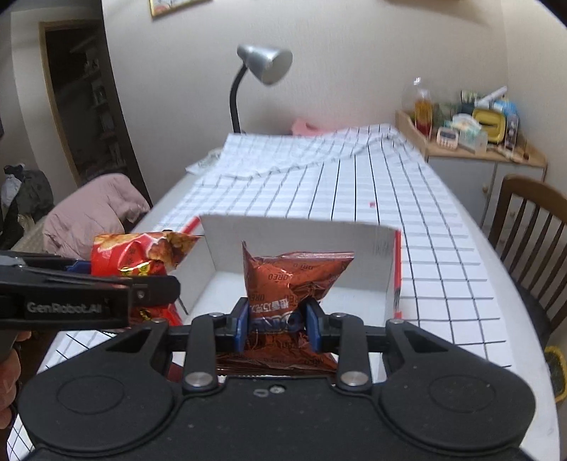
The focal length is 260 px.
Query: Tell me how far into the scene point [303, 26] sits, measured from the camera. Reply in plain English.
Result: The estimated depth of point [303, 26] from the camera is 77.5 cm.
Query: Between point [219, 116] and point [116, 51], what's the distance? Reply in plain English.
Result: From point [219, 116] to point [116, 51] it is 68.4 cm.
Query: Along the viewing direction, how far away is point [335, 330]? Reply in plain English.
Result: Point [335, 330] appears at a camera distance of 9.8 cm.
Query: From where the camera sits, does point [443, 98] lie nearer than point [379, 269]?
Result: nope
